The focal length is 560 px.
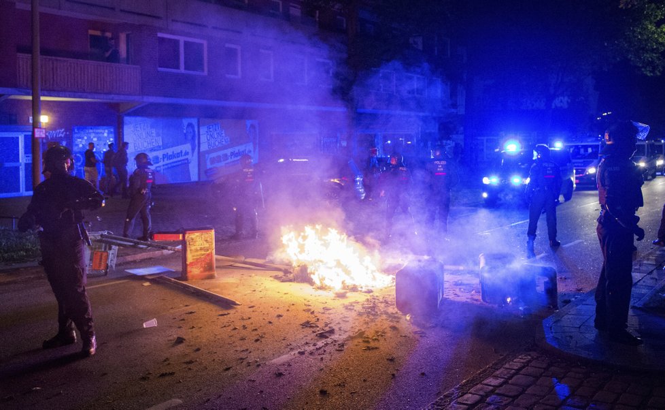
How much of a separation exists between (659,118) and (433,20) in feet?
100

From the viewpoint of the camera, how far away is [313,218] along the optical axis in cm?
1270

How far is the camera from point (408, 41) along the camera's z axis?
61.8 feet

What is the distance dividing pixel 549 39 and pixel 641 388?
26871 millimetres

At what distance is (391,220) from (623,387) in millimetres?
6768

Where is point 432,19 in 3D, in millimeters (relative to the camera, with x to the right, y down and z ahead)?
(3643, -6730, 20312)

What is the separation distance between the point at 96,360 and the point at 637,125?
5430 millimetres

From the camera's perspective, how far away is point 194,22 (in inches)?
883

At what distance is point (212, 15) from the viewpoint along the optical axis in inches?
907

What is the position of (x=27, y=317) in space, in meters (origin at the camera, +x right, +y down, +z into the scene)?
(-3.29, 1.21, 6.04)

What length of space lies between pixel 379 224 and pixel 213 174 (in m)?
13.4

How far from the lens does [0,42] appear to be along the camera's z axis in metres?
17.4

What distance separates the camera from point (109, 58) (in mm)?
20859

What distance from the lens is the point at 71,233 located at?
4.97 metres

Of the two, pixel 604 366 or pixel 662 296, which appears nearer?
pixel 604 366

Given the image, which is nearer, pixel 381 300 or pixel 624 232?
pixel 624 232

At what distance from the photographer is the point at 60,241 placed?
4.91 m

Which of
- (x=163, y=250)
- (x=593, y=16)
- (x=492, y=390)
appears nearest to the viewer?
(x=492, y=390)

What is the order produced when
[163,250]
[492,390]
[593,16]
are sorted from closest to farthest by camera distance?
[492,390], [163,250], [593,16]

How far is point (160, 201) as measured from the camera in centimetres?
1794

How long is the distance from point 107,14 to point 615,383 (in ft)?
64.5

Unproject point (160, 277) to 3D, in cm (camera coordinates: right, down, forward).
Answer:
(-237, 100, 771)

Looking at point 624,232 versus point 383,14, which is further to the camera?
point 383,14
